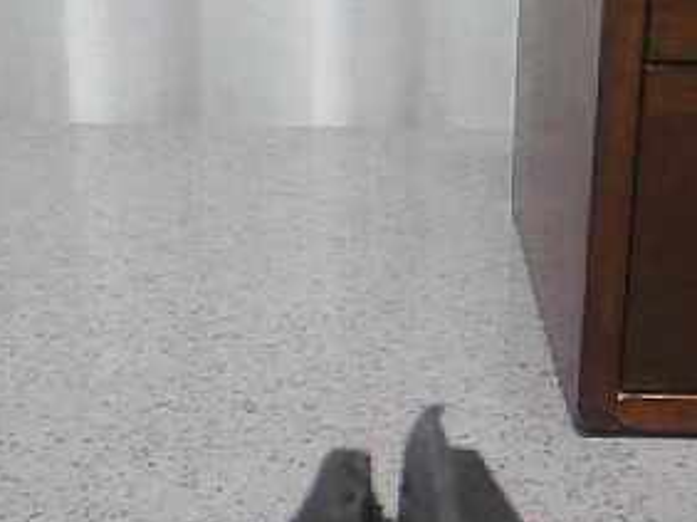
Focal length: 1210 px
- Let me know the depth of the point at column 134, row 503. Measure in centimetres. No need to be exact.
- Estimated at 34 cm.
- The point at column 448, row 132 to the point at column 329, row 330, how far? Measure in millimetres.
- Looks like 352 mm.
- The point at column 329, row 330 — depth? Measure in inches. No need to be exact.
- That's 18 in.
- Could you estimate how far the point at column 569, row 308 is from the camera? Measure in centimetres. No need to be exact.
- I'd estimate 39 cm.
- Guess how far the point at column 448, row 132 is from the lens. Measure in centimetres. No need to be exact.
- It's roughly 79 cm from the lens.
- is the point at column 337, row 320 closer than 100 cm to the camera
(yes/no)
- Yes
